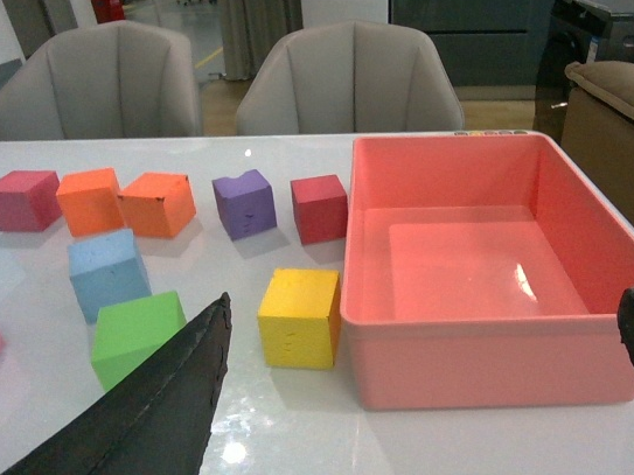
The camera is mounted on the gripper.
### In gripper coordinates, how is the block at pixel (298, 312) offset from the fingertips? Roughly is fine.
7 centimetres to the left, 20 centimetres down and 21 centimetres forward in the gripper frame.

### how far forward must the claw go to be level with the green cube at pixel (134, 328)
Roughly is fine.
19 centimetres.

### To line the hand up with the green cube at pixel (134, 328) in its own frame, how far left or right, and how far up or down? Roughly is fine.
In gripper coordinates, pointing the fingers straight at the green cube at pixel (134, 328) calls for a shift of 19 centimetres to the left and 20 centimetres down.

